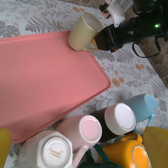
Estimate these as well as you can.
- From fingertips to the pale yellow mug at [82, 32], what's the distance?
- 39.3 cm
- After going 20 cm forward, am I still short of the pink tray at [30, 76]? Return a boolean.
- true
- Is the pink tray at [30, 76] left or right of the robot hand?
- left
